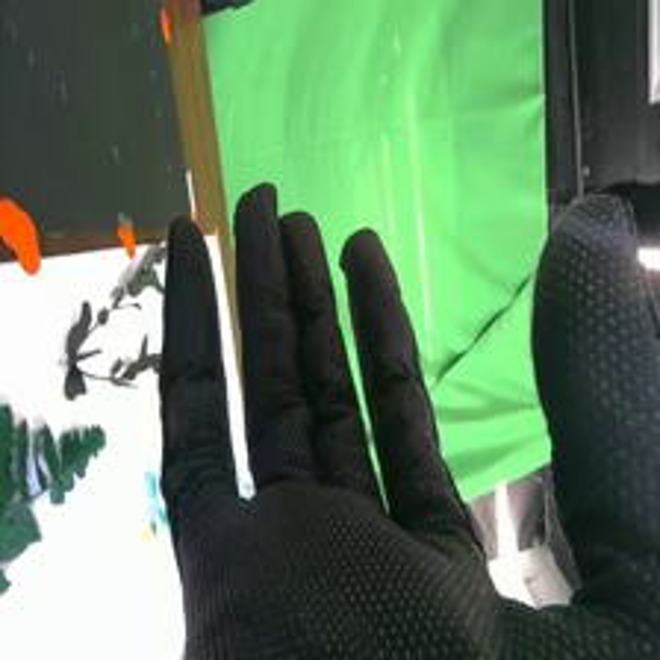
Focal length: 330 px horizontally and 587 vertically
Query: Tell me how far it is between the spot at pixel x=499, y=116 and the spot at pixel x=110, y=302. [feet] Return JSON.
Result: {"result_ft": 4.3}
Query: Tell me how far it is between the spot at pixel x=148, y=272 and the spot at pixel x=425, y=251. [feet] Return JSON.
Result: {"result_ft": 3.6}
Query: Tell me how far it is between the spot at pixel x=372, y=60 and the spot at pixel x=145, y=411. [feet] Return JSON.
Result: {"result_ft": 3.9}
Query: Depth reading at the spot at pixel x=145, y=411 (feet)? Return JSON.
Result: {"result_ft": 0.8}
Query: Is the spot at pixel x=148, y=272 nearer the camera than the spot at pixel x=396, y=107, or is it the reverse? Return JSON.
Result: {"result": "spot at pixel x=148, y=272"}
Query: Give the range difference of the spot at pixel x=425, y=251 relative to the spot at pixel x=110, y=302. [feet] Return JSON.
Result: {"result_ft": 3.3}
